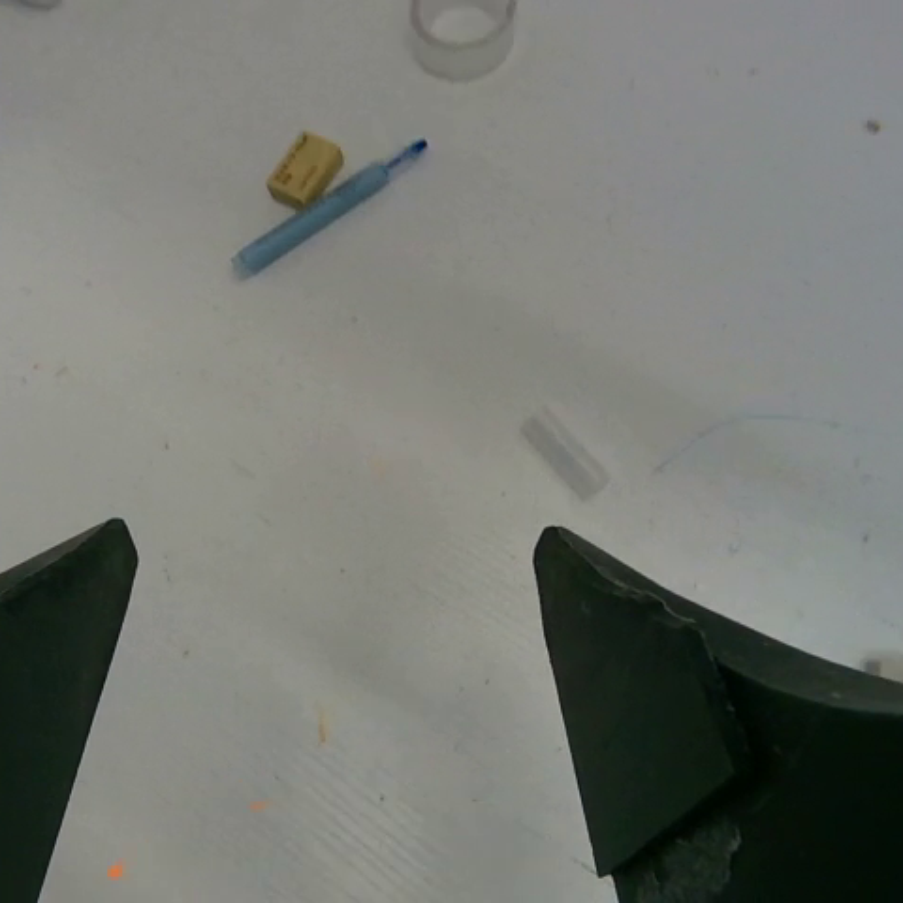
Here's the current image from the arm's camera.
Straight-line distance, gripper fingertips to the small tan rectangular block? No need to be exact. Reply in plain English. The gap from the gripper tips to the small tan rectangular block is around 0.24 m.
Straight-line distance, gripper fingertips to the blue pen? No need to be exact. Reply in plain English. The gap from the gripper tips to the blue pen is around 0.24 m.
